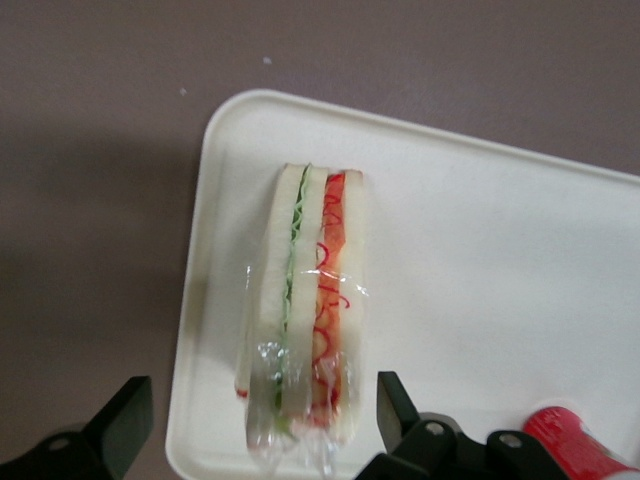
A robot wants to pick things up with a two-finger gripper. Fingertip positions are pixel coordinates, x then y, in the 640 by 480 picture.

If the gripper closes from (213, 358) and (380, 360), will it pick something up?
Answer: Yes

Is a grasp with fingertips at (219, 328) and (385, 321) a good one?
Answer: Yes

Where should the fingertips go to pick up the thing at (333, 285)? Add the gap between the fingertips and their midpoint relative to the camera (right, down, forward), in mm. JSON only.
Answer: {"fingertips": [[233, 292], [382, 308]], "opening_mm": 73, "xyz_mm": [-6, 27, 188]}

